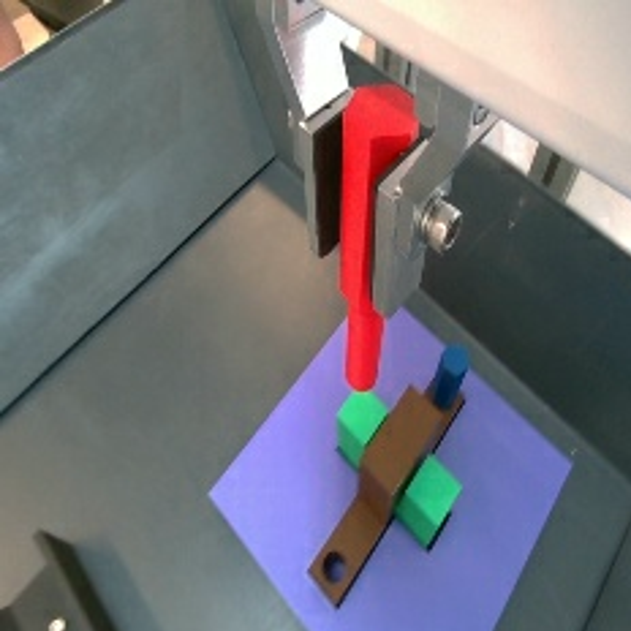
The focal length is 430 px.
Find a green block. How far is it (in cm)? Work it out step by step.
Pixel: (431, 493)
Edges: (410, 529), (445, 471)
Apparent size = sqrt((445 - 410)^2 + (529 - 471)^2) = 68 px
Real size: about 5.1 cm
Distance = focal length * real size / apparent size = 430 * 5.1 / 68 = 32.2 cm
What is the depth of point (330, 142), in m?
0.131
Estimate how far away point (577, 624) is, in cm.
37.8
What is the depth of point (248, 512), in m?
0.364
